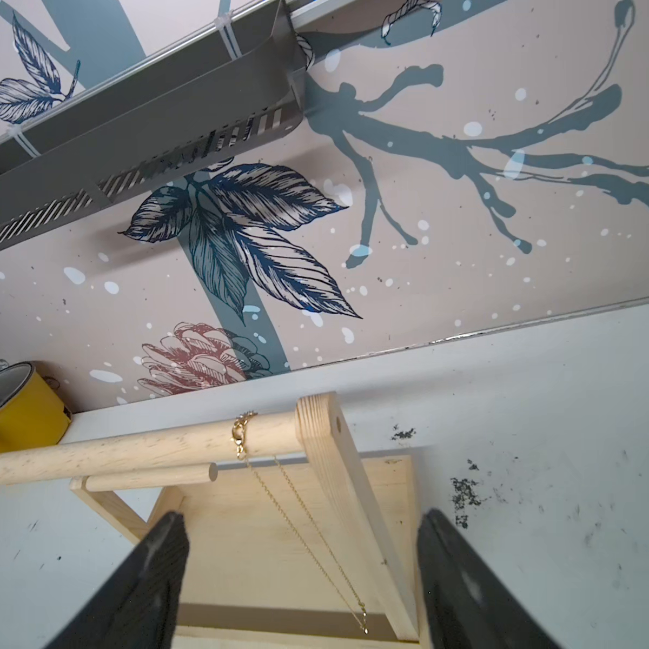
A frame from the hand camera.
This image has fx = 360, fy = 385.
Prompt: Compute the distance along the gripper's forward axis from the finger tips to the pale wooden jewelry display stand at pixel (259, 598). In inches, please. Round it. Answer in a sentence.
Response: For the fingertips to be even with the pale wooden jewelry display stand at pixel (259, 598), the arm must advance 5 in.

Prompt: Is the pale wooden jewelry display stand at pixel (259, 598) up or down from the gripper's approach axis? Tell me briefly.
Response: It's down in the gripper's frame.

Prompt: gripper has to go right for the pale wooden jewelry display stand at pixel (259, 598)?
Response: No.

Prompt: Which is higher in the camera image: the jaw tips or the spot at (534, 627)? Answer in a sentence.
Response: In the camera image, the jaw tips appear higher than the spot at (534, 627).

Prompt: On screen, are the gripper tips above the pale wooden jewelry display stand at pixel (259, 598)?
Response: Yes.

